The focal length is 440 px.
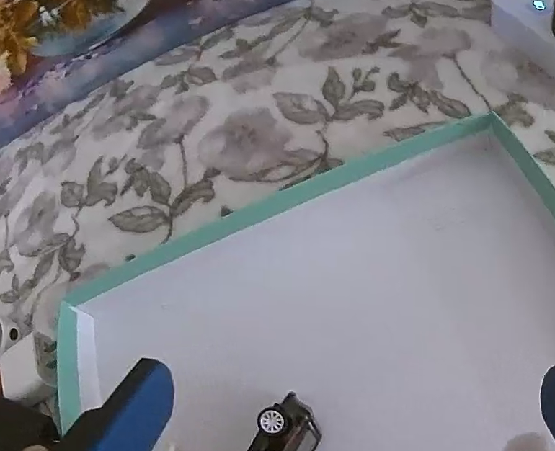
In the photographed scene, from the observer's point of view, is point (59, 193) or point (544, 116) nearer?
point (544, 116)

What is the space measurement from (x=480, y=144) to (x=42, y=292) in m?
0.34

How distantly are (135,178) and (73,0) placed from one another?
8.46 inches

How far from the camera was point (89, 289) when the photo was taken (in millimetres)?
265

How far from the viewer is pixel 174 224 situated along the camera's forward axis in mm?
299

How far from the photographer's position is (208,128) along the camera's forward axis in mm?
339

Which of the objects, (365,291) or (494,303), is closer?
(494,303)

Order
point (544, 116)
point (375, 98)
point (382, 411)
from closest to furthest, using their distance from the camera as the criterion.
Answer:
point (382, 411) < point (544, 116) < point (375, 98)

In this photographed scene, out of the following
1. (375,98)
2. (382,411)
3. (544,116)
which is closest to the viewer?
(382,411)

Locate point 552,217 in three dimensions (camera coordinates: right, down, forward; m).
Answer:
(0.142, -0.005, 0.198)

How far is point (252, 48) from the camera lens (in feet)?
1.24

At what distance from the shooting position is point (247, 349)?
231mm

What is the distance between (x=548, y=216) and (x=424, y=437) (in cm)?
13.0

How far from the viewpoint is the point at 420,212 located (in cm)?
23.4

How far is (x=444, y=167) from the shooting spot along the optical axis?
9.48 inches

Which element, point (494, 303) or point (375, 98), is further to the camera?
point (375, 98)

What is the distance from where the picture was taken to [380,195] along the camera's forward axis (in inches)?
9.74

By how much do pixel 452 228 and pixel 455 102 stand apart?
0.10m

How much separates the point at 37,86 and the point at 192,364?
38.4cm

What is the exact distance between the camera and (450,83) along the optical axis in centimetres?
27.8

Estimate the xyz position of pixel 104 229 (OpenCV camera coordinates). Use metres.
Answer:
(-0.135, 0.003, 0.325)

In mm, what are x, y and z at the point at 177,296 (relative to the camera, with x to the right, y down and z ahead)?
(-62, 43, 265)

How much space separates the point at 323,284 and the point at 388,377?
0.201 ft
